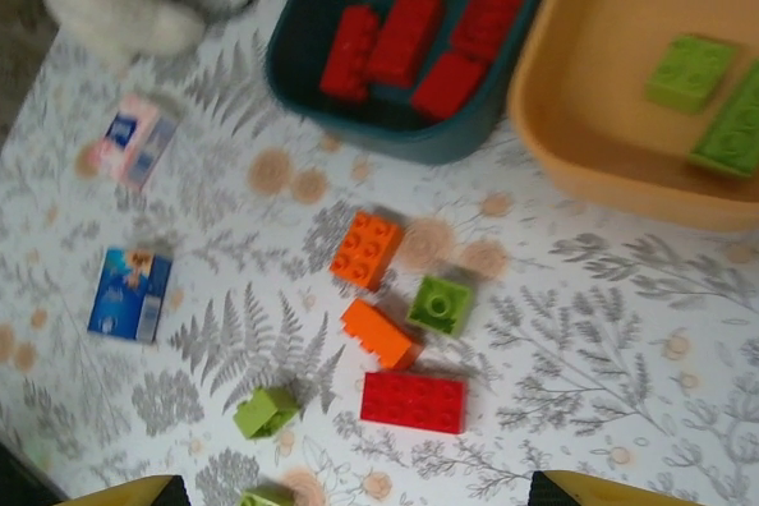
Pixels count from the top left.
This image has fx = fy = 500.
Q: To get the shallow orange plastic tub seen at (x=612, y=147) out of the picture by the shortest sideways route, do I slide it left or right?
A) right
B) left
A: A
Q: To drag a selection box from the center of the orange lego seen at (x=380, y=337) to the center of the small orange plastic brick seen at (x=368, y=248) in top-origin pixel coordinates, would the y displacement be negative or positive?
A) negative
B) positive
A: A
